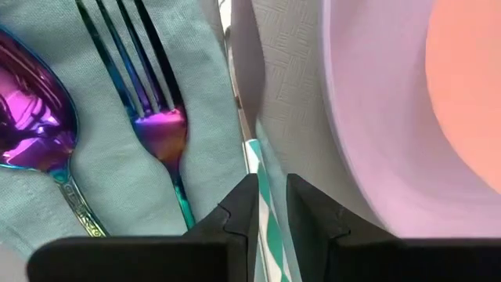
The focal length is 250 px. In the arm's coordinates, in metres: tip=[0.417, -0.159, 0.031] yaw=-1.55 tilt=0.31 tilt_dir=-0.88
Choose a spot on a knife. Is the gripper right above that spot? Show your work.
Knife: pixel (268, 232)
Where the gripper would land: (261, 173)
Gap right in the image ≈ 0.002 m
Gap up in the image ≈ -0.031 m
Image right, in the arm's axes = (cos(yaw), sin(yaw)) = (cos(-1.55), sin(-1.55)) = (0.021, -1.000)
Image up, in the arm's axes = (-sin(yaw), cos(yaw)) = (1.000, 0.021)
Move = gap right × image right + gap up × image up = 0.002 × (0.021, -1.000) + (-0.031) × (1.000, 0.021) = (-0.031, -0.003) m
Goal = tip + move = (0.417, -0.159) + (-0.031, -0.003) = (0.386, -0.162) m
Length of the move = √((-0.031)² + (-0.003)²) = 0.031 m
Lined up (within 0.02 m)? 0.031 ≥ 0.02, so no
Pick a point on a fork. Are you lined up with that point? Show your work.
Fork: pixel (159, 124)
Where the gripper would land: (261, 173)
Gap right in the image ≈ -0.048 m
Gap up in the image ≈ 0.026 m
Image right, in the arm's axes = (cos(yaw), sin(yaw)) = (cos(-1.55), sin(-1.55)) = (0.021, -1.000)
Image up, in the arm's axes = (-sin(yaw), cos(yaw)) = (1.000, 0.021)
Move = gap right × image right + gap up × image up = -0.048 × (0.021, -1.000) + 0.026 × (1.000, 0.021) = (0.025, 0.049) m
Goal = tip + move = (0.417, -0.159) + (0.025, 0.049) = (0.442, -0.110) m
Length of the move = √(0.025² + 0.049²) = 0.055 m
Lined up (within 0.02 m)? 0.055 ≥ 0.02, so no
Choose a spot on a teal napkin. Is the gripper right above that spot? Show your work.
Teal napkin: pixel (120, 175)
Where the gripper would land: (261, 173)
Gap right in the image ≈ -0.068 m
Gap up in the image ≈ 0.002 m
Image right, in the arm's axes = (cos(yaw), sin(yaw)) = (cos(-1.55), sin(-1.55)) = (0.021, -1.000)
Image up, in the arm's axes = (-sin(yaw), cos(yaw)) = (1.000, 0.021)
Move = gap right × image right + gap up × image up = -0.068 × (0.021, -1.000) + 0.002 × (1.000, 0.021) = (0.001, 0.068) m
Goal = tip + move = (0.417, -0.159) + (0.001, 0.068) = (0.418, -0.091) m
Length of the move = √(0.001² + 0.068²) = 0.068 m
Lined up (within 0.02 m)? 0.068 ≥ 0.02, so no
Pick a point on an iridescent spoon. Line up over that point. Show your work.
Iridescent spoon: pixel (39, 128)
Where the gripper would land: (261, 173)
Gap right in the image ≈ -0.094 m
Gap up in the image ≈ 0.026 m
Image right, in the arm's axes = (cos(yaw), sin(yaw)) = (cos(-1.55), sin(-1.55)) = (0.021, -1.000)
Image up, in the arm's axes = (-sin(yaw), cos(yaw)) = (1.000, 0.021)
Move = gap right × image right + gap up × image up = -0.094 × (0.021, -1.000) + 0.026 × (1.000, 0.021) = (0.024, 0.095) m
Goal = tip + move = (0.417, -0.159) + (0.024, 0.095) = (0.441, -0.064) m
Length of the move = √(0.024² + 0.095²) = 0.098 m
Lined up before moving (within 0.02 m)? 0.098 ≥ 0.02, so no
